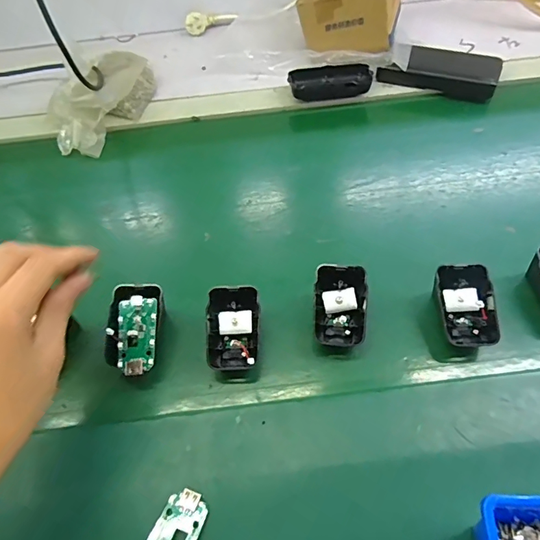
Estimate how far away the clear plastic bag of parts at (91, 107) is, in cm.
56.6
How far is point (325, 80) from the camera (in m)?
0.567
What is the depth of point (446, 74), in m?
0.562
